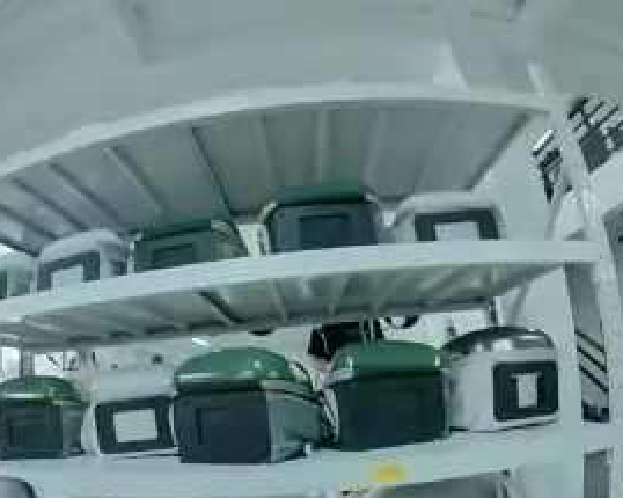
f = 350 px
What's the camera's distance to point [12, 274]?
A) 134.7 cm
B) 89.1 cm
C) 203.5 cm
B
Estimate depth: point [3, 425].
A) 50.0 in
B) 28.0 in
B
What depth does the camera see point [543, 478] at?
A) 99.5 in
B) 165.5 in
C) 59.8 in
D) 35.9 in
D
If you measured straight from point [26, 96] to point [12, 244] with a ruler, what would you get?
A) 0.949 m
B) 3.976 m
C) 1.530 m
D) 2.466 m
A
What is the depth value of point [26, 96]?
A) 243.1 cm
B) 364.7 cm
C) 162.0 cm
C
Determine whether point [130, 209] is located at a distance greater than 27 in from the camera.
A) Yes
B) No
A
